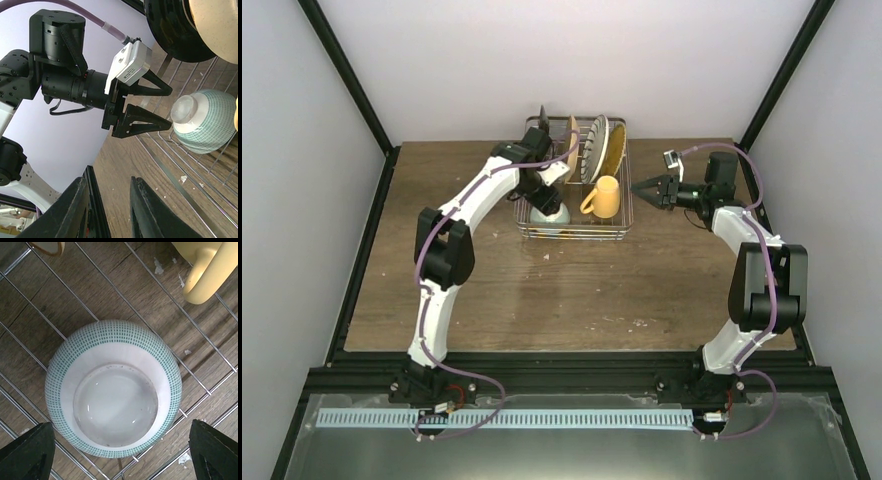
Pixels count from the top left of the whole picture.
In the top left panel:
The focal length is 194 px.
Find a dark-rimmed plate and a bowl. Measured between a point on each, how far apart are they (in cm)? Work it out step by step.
Dark-rimmed plate: at (171, 25), depth ≈ 29.3 cm
Bowl: at (204, 122), depth ≈ 28.0 cm
Difference across the image ≈ 15.4 cm
Depth difference = 29.3 - 28.0 = 1.3 cm
Straight-line distance = √(difference across the image² + depth difference²) = √(15.4² + 1.3²) = 15.5 cm
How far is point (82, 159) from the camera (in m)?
0.93
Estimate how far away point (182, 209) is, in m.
0.34
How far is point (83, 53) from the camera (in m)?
0.80
